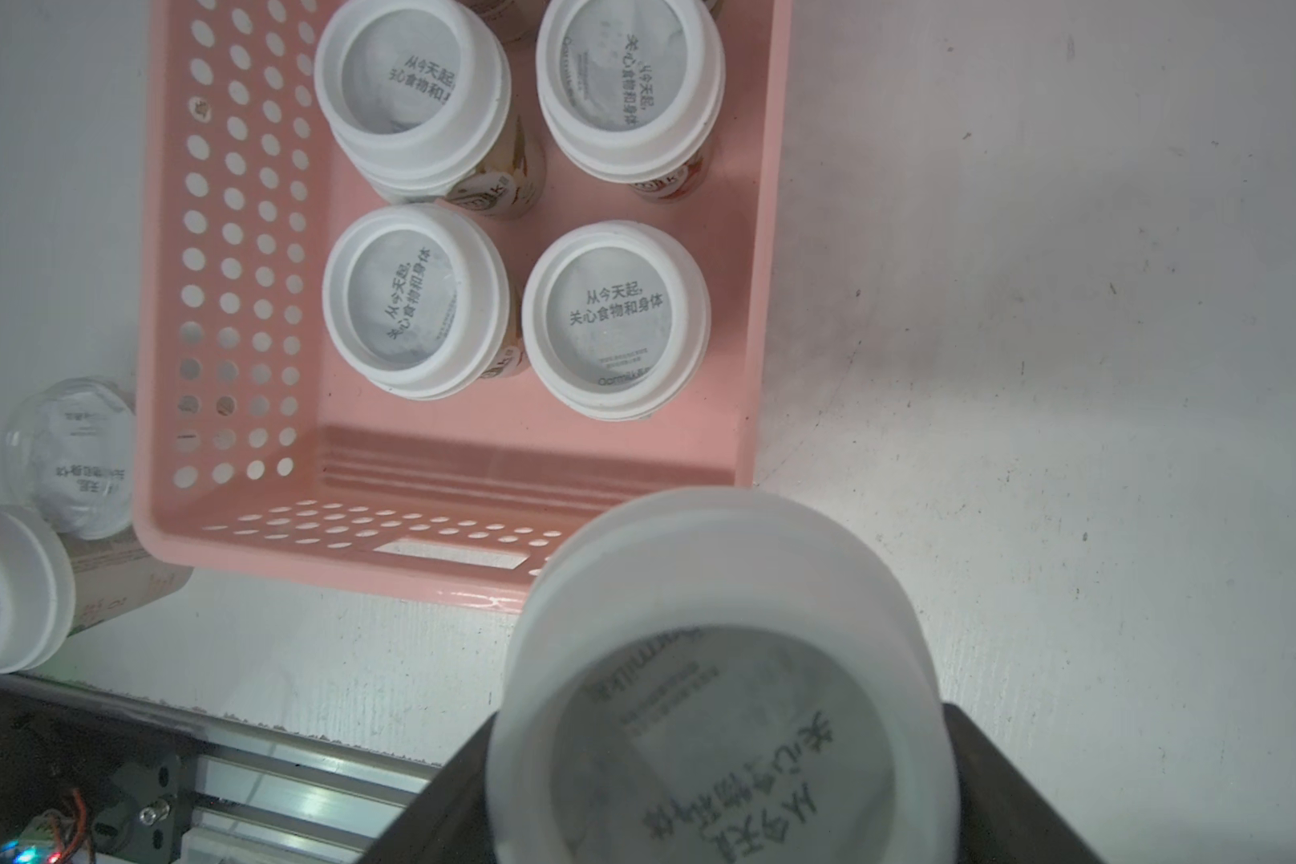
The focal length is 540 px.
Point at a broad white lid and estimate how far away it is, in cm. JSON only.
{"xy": [626, 153], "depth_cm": 20.1}
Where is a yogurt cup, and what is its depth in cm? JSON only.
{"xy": [631, 53], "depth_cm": 20.7}
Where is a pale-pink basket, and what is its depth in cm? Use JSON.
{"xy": [305, 478], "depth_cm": 29.5}
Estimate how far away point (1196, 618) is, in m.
0.253
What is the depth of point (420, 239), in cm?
21.2
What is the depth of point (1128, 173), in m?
0.252
